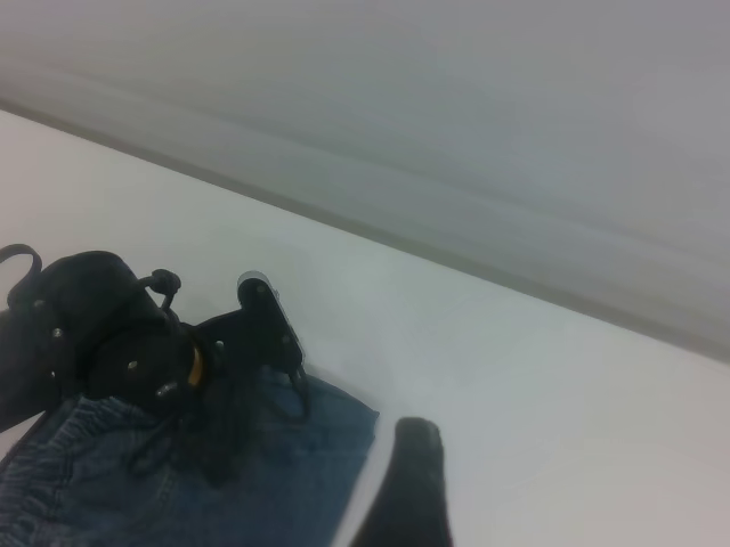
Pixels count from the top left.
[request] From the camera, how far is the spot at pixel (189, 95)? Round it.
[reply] 74 cm
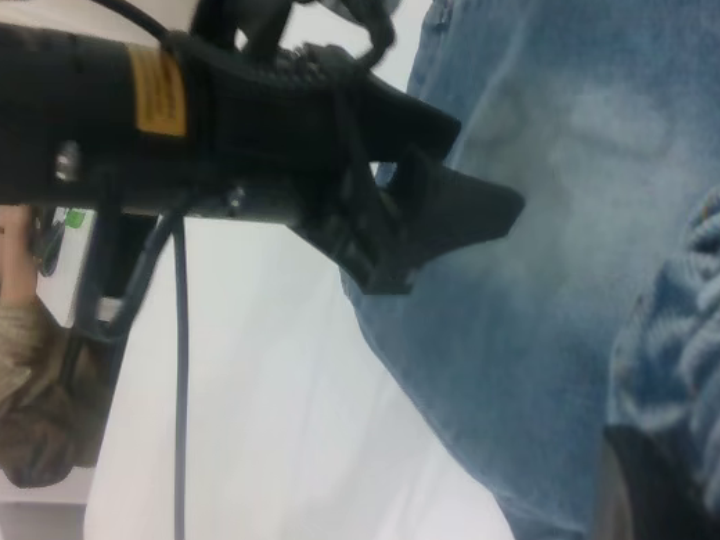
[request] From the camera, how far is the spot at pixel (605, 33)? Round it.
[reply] 34 cm
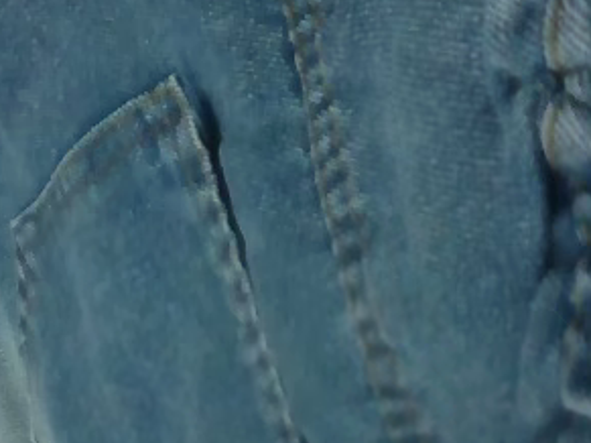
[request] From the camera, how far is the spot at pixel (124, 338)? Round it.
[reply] 27 cm
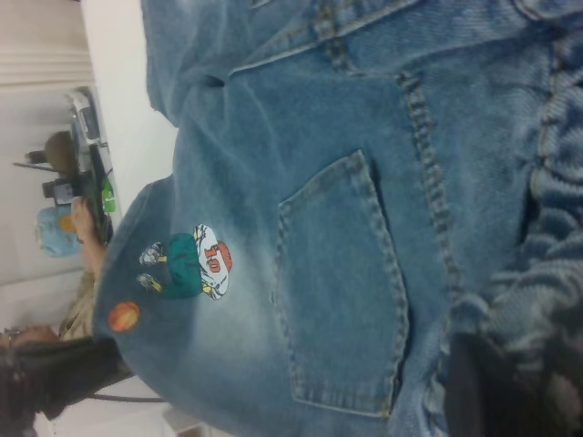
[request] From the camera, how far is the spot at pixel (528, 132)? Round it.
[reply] 16 cm
